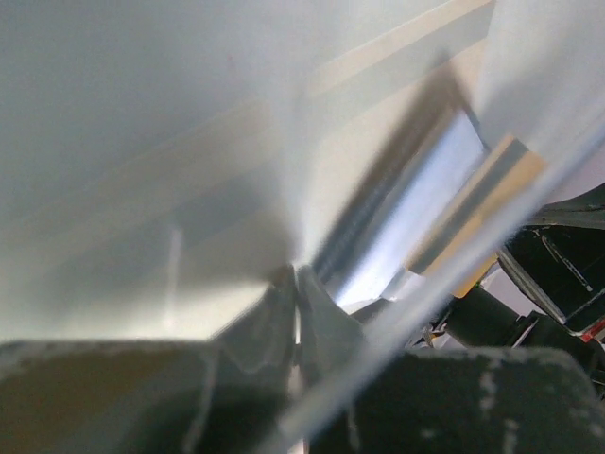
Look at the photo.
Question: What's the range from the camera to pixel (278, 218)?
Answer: roughly 12.3 cm

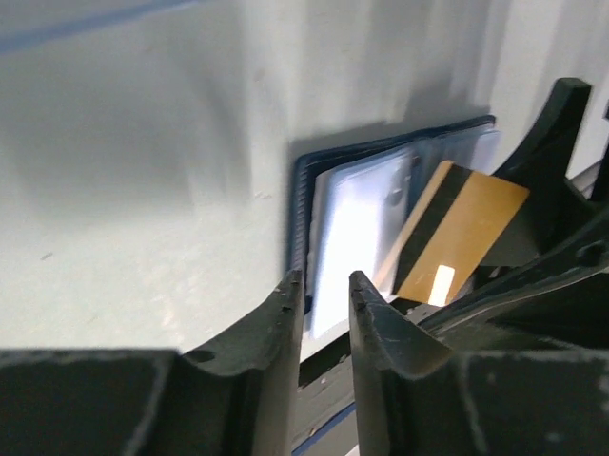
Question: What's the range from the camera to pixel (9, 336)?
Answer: roughly 12.3 cm

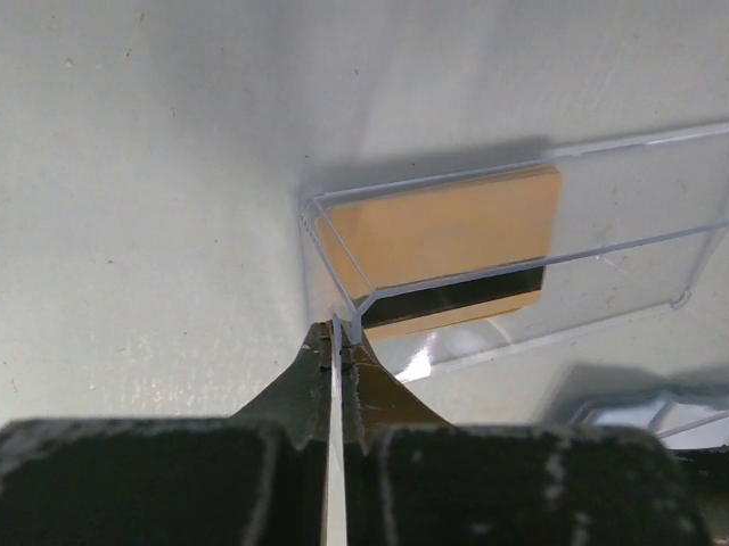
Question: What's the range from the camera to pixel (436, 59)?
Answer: roughly 14.8 cm

